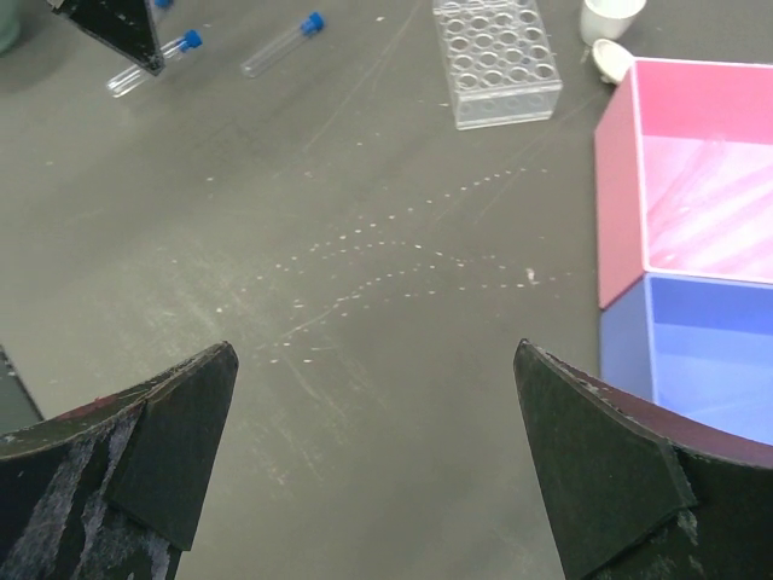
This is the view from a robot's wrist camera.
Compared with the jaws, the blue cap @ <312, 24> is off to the left.
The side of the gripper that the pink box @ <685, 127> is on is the right.
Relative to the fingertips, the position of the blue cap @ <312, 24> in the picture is higher.
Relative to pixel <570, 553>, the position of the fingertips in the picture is higher.
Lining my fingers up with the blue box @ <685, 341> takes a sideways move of 19.7cm right.
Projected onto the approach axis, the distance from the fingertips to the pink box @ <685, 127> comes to 23.3cm.
